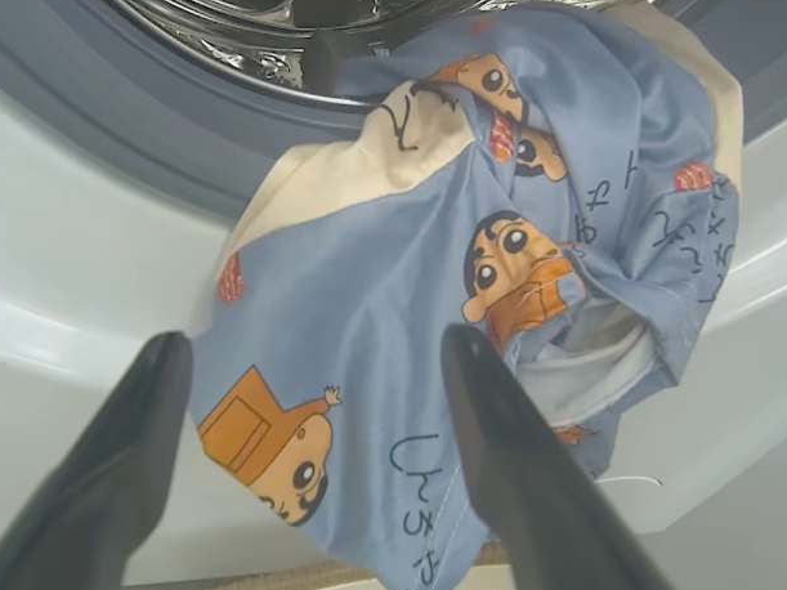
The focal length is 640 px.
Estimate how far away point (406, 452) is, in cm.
18.9
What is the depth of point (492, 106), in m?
0.21
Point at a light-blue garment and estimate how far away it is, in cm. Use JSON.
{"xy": [573, 259], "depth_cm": 19.3}
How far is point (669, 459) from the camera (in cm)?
37.1
